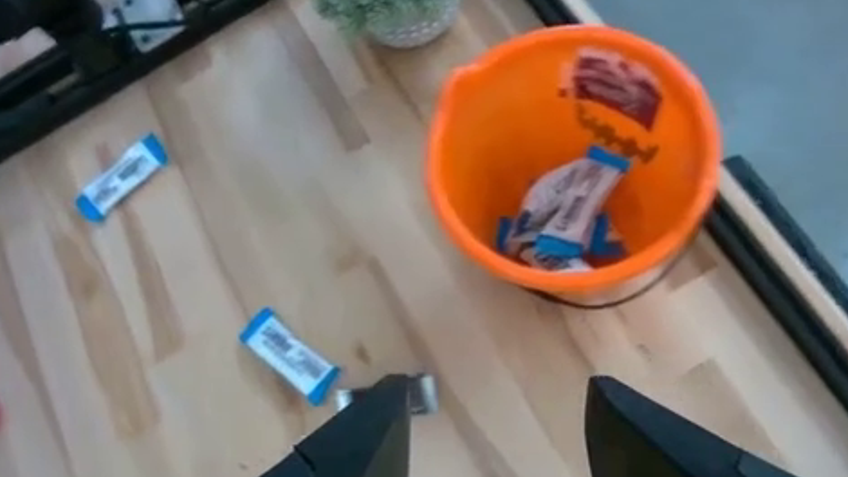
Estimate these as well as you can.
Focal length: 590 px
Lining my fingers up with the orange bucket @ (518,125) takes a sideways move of 0.03 meters to the right.
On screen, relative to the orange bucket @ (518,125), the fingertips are lower.
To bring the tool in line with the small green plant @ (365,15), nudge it left.
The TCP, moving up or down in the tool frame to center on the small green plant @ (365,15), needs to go 0.11 meters up.
